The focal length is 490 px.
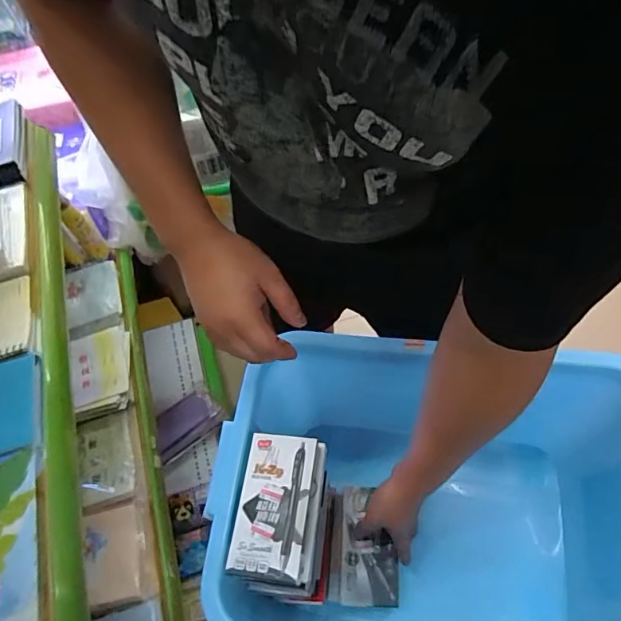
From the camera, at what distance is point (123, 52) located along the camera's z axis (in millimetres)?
400

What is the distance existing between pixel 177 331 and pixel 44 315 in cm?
67.3

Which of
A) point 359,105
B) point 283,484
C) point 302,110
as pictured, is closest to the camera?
point 359,105

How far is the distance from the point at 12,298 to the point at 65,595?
0.347 m

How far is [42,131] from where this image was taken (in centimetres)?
77.0

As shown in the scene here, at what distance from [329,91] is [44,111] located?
1.097 meters

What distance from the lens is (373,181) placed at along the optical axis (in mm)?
379

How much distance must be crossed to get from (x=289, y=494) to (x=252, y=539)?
0.056 metres

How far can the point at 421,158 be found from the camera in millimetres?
287

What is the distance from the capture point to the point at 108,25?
39.0 centimetres

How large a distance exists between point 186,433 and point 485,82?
1.012 m

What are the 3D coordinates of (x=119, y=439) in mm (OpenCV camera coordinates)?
(-307, 210, 772)

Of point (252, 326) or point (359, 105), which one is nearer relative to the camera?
point (359, 105)

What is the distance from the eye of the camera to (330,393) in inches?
29.20

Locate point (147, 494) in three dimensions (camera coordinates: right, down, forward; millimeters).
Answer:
(-249, 285, 724)

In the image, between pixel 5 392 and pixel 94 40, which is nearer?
pixel 94 40

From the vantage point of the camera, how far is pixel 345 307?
0.771 meters

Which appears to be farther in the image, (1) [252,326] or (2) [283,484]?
(2) [283,484]

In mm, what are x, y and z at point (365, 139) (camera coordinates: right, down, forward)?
(32, -96, 293)

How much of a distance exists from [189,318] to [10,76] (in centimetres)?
66.6

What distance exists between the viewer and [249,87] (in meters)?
0.304

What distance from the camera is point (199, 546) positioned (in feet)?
3.112

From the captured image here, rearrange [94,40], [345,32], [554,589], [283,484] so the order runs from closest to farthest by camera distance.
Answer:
[345,32] → [94,40] → [283,484] → [554,589]
